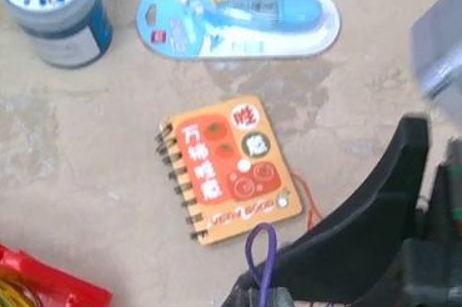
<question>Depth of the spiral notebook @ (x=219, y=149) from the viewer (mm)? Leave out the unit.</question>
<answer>407</answer>
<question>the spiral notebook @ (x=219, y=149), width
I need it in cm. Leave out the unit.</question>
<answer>8.4</answer>
